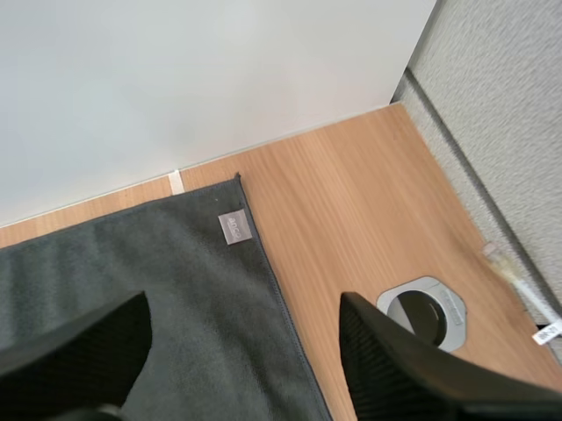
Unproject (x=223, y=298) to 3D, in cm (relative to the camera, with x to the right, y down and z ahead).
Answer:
(-5.6, 7.8, 31.1)

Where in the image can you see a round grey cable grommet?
(420,310)

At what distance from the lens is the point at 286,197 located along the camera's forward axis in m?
0.345

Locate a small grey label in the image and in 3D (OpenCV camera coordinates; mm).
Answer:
(233, 228), at (-50, 15, 332)

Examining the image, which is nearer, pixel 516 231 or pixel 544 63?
pixel 544 63

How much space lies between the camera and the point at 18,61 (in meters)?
0.188

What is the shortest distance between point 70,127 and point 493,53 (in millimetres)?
328

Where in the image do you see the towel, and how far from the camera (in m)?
[175,281], 0.315 m

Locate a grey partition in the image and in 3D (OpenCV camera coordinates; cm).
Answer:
[500,113], at (17.9, -8.3, 27.9)

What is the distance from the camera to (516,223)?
0.305 metres

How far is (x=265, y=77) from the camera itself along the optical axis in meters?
0.276

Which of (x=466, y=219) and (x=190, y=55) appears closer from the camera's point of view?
(x=190, y=55)

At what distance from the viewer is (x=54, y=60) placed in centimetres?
19.5

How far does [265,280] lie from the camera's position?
0.316 metres

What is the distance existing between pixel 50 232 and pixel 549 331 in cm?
46.1

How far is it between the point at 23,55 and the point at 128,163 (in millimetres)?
134

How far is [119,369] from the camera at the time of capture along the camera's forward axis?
3.72 inches

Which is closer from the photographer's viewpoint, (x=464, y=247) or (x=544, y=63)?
(x=544, y=63)

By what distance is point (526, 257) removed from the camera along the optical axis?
30.5 cm

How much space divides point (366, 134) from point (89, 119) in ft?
0.862

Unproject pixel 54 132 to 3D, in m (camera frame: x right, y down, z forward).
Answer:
(-0.167, -0.059, 0.244)
